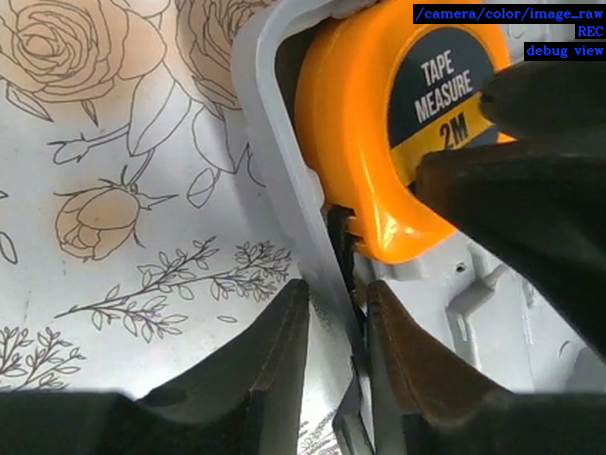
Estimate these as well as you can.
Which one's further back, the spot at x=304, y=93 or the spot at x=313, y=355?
The spot at x=313, y=355
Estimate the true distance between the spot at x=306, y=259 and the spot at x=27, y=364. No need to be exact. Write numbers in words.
Three inches
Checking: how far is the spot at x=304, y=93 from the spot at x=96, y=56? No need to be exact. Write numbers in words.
Two inches
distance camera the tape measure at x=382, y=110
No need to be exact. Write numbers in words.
Four inches
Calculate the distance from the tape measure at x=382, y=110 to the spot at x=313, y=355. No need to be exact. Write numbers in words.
Three inches
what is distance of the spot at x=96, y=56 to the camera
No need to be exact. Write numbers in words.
Five inches
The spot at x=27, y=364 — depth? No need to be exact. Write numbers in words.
Five inches
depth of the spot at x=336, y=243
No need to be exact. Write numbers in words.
Five inches
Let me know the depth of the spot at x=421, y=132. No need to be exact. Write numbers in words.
Five inches
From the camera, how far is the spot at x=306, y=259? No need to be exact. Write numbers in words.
Five inches
